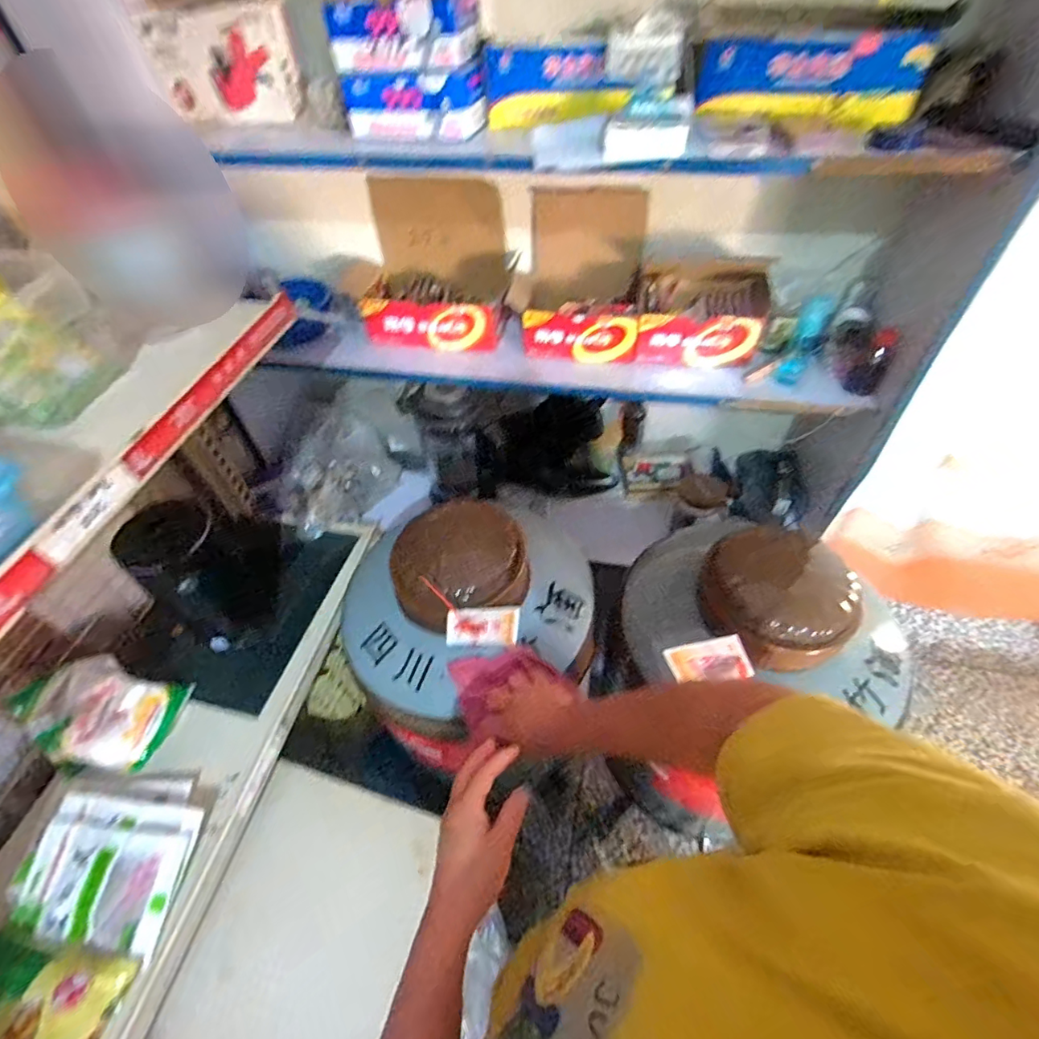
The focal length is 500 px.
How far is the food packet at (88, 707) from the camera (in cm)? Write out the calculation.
Edge pixels: (8, 703), (187, 703)
Physical size ≈ 26.6 cm
Apparent size = 187 - 8 = 179 px
Distance = focal length × physical size / apparent size = 500 × 26.6 / 179 = 74.3 cm
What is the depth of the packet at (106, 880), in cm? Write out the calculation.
Edge pixels: (12, 877), (183, 877)
Physical size ≈ 22.1 cm
Apparent size = 183 - 12 = 171 px
Distance = focal length × physical size / apparent size = 500 × 22.1 / 171 = 64.6 cm
